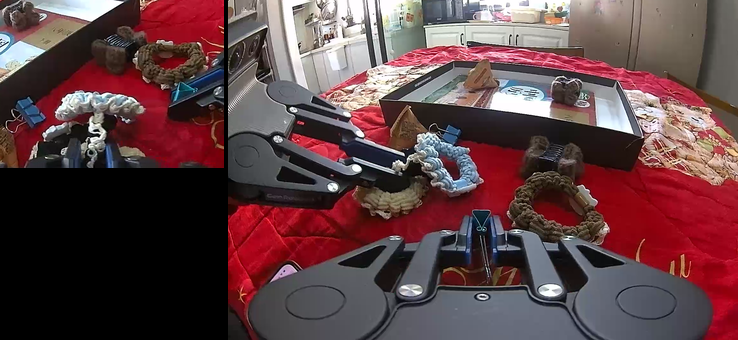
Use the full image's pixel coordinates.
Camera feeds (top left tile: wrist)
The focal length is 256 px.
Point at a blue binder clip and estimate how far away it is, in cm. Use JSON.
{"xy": [30, 111], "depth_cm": 22.1}
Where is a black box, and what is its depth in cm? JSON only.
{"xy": [81, 45], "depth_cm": 26.7}
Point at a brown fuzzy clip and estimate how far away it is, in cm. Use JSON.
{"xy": [22, 14], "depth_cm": 35.1}
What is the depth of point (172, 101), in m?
0.200
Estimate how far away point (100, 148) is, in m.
0.151
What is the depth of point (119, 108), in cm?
16.8
